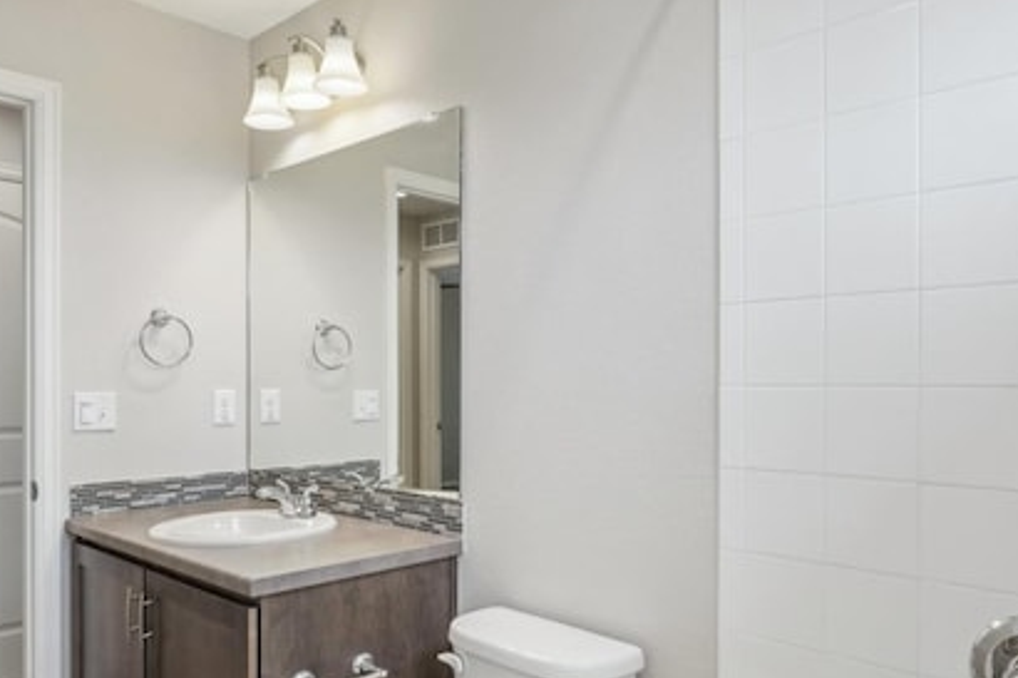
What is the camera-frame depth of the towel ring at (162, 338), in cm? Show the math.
Opposite edges: (164, 308), (164, 369)
Real size parallel to the image plane ≈ 18.5 cm
Size in pixels = 369 - 308 = 61 px
Focal length ≈ 820 px
Distance = focal length * real size / size in pixels = 820 * 18.5 / 61 = 248.7 cm
